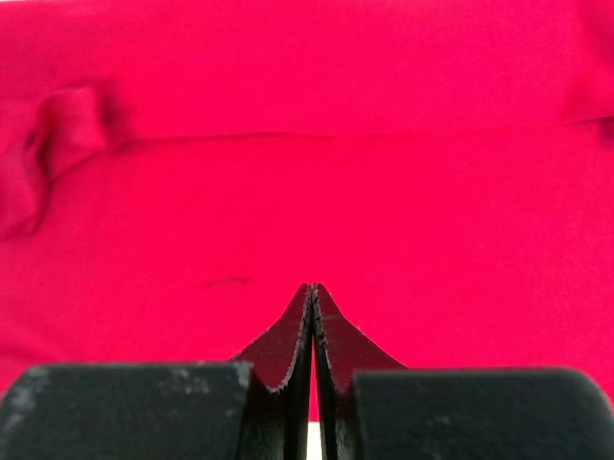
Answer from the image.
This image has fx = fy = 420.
farther from camera: the spot at pixel (550, 318) or the spot at pixel (594, 27)? Tell me briefly.
=> My answer is the spot at pixel (550, 318).
farther from camera: the spot at pixel (337, 364) or the spot at pixel (517, 354)? Tell me briefly.
=> My answer is the spot at pixel (517, 354).
Compute the norm of the vector from the spot at pixel (594, 27) to the spot at pixel (517, 354). Tell me briefly.
=> It comes to 22.1 cm.
Along the viewing direction, how far away is the spot at pixel (133, 210)? Tell me briefly.
=> It's roughly 32.1 cm from the lens.
What's the depth of the spot at pixel (340, 141) in this frame? Tell me briefly.
=> 28.6 cm from the camera.
What distance separates the spot at pixel (585, 312) from the camera? Tell me briefly.
=> About 28.7 cm.
Determine the distance from the spot at pixel (550, 318) to the spot at pixel (133, 210). Tell me briefly.
=> Close to 31.6 cm.
